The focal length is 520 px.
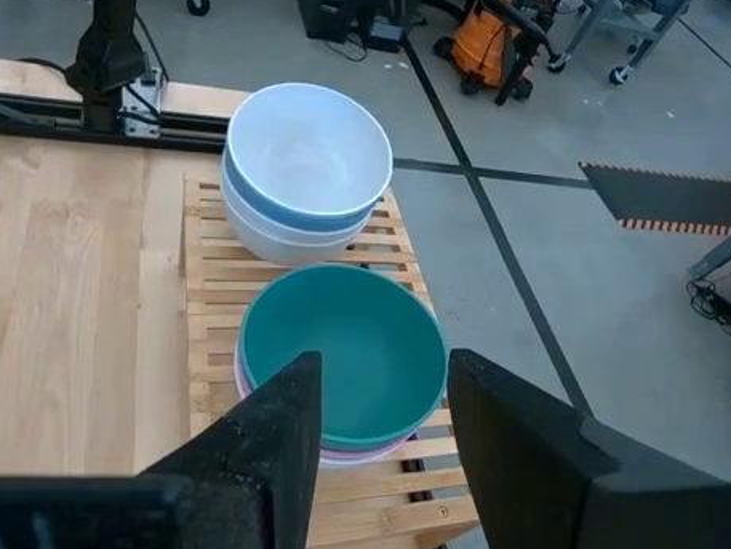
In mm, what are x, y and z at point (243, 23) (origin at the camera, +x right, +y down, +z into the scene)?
(-675, -1387, 2854)

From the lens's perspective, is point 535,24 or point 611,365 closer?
point 611,365

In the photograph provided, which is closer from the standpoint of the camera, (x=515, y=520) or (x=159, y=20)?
(x=515, y=520)

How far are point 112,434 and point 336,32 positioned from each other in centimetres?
293.6

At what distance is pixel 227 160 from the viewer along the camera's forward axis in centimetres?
44.5

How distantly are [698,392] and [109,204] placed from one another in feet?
7.443

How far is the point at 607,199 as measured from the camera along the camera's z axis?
2820mm

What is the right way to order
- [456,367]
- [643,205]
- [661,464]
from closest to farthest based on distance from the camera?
[661,464], [456,367], [643,205]

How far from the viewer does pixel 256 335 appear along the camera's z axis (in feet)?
1.209

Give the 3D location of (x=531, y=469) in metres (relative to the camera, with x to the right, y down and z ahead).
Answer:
(0.023, 0.027, 0.072)

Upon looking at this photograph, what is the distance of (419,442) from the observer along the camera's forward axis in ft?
1.496

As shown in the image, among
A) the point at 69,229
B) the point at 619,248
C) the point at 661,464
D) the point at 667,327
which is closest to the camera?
the point at 661,464

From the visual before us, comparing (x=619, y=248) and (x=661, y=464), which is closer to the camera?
(x=661, y=464)

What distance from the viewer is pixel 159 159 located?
0.800 metres

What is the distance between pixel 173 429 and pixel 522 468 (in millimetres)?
551

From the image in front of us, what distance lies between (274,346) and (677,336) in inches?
93.88

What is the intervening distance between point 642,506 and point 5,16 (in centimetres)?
291.7

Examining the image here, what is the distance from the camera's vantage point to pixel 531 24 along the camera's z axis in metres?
2.646

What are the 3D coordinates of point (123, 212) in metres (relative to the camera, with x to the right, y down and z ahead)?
(-0.342, -0.088, 0.715)

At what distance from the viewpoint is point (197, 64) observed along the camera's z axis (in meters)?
2.469

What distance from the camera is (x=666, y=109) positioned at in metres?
3.796

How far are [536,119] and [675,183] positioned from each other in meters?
0.895

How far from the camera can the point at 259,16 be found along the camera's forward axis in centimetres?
295.5
